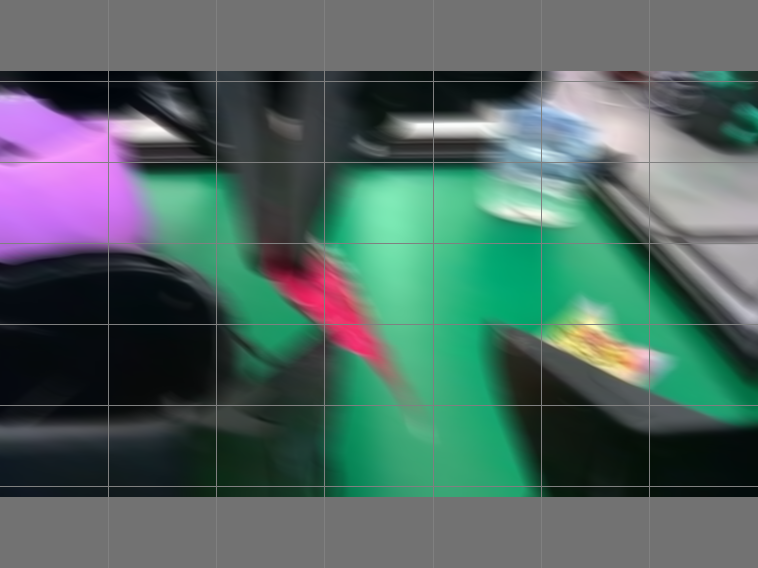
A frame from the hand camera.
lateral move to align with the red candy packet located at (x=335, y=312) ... 2.2 centimeters left
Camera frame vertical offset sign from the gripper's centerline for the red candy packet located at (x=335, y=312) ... up
